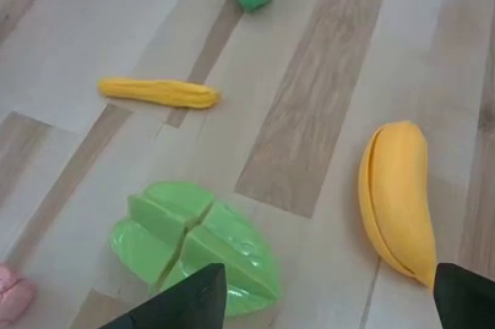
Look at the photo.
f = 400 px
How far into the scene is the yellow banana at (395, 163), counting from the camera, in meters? I'd say 0.211 m.
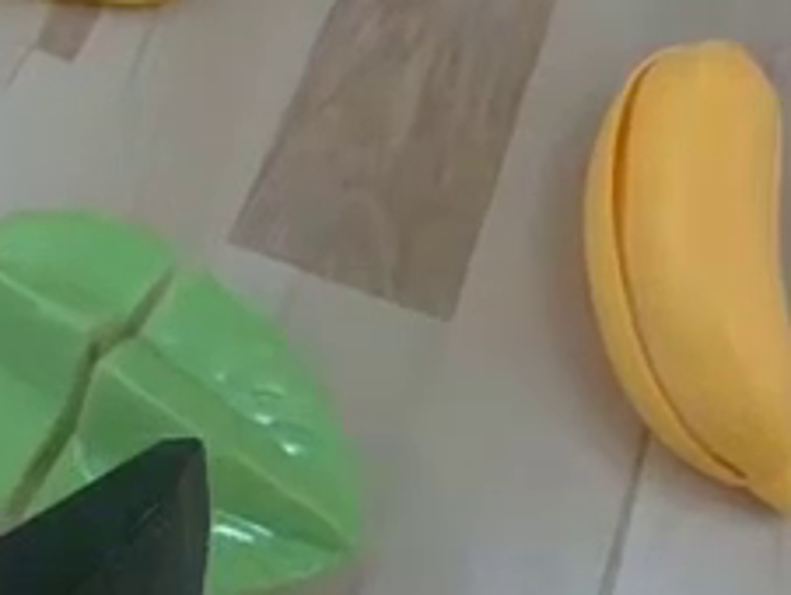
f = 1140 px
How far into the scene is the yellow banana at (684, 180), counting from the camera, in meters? I'd say 0.209 m.
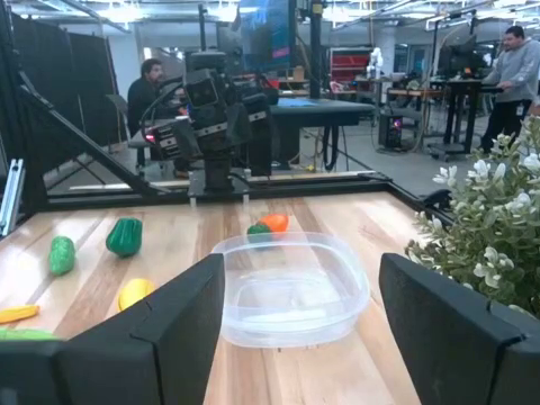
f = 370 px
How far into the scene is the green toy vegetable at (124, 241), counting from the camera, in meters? I'd say 0.517 m.
